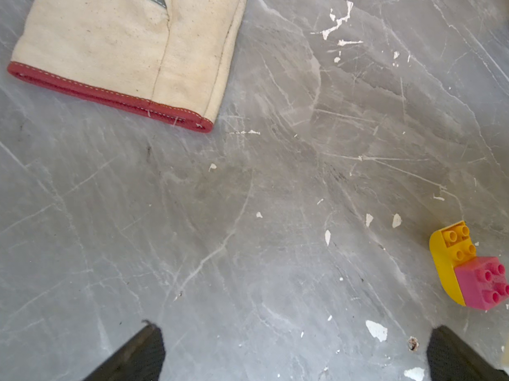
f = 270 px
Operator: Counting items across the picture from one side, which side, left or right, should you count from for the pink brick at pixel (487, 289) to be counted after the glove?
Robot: Left
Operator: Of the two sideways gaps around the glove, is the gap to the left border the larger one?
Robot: No
